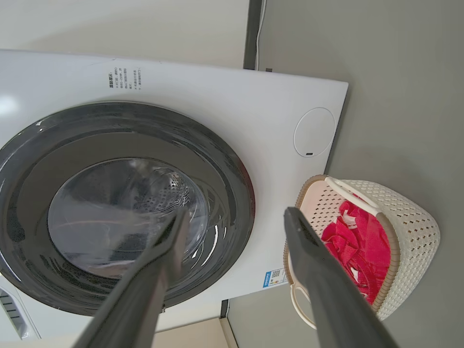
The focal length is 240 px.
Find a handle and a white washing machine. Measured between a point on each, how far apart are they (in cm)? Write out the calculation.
Handle: at (370, 207), depth ≈ 32.9 cm
White washing machine: at (82, 141), depth ≈ 34.5 cm
Difference in the image plane ≈ 41.7 cm
Depth difference = 34.5 - 32.9 = 1.6 cm
Straight-line distance = √(difference in the image plane² + depth difference²) = √(41.7² + 1.6²) = 41.7 cm
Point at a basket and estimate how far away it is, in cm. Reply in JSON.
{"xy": [409, 224], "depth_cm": 33.5}
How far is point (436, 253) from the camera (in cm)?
37.7
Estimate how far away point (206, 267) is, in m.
0.570
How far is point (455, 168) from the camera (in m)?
0.339
